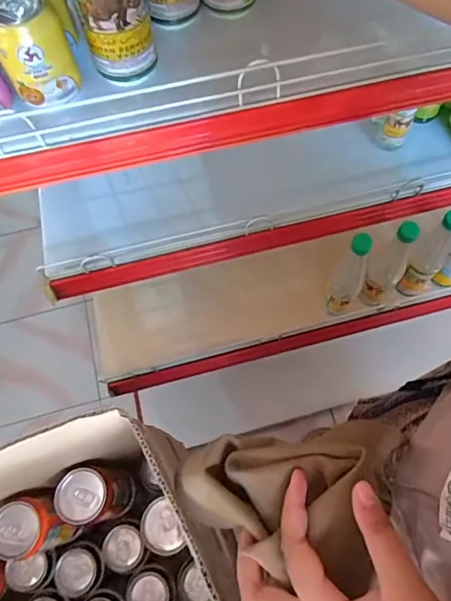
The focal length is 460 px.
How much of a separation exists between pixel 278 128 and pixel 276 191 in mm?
266

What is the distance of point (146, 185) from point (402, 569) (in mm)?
593

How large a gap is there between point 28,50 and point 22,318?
1082 millimetres

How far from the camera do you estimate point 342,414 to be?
3.843 feet

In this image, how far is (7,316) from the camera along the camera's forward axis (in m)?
1.399

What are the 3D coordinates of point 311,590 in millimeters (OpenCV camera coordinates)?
(51, 169, 275)

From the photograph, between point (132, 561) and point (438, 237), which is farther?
point (438, 237)

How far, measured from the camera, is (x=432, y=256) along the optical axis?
775 mm

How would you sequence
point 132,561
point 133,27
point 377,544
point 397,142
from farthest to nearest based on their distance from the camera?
point 397,142 → point 132,561 → point 133,27 → point 377,544

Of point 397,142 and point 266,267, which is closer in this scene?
point 397,142

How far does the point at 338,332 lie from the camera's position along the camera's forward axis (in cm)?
88.8

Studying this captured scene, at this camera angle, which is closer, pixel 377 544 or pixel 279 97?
pixel 377 544

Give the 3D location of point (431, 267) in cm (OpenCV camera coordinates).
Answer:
(36.1, -5.9, 78.6)

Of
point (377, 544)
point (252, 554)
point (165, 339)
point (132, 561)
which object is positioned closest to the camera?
point (377, 544)

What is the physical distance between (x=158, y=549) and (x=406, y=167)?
0.640 metres

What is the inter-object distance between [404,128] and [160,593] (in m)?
0.737

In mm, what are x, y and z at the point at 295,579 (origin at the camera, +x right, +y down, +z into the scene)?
(42, 167, 281)

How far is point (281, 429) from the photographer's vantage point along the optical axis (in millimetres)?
1153

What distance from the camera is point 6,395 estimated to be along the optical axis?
49.67 inches

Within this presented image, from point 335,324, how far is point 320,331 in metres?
0.032

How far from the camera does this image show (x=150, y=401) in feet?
3.600

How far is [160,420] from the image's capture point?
1113mm

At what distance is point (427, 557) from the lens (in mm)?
324
